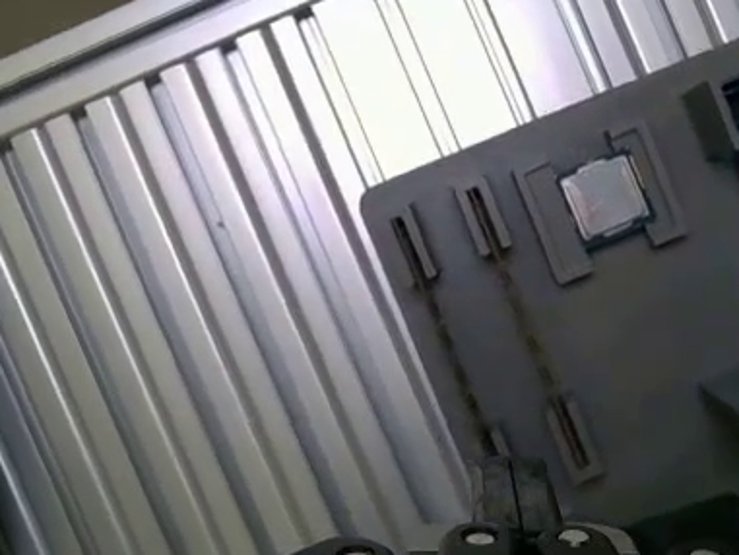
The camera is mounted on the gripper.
The distance from the camera to the ram at pixel (458, 350) comes out to 359mm.
The z-distance from the camera to the square chip at pixel (606, 200) is 336mm.
distance from the square chip at pixel (606, 200) to the ram at pixel (458, 350) is roughly 97mm
From the viewpoint of this photo, pixel (297, 478) is 379mm away.
Pixel (736, 59) sits 337mm from the camera.
A straight line from pixel (736, 59) to pixel (200, 381) would be 297mm long.
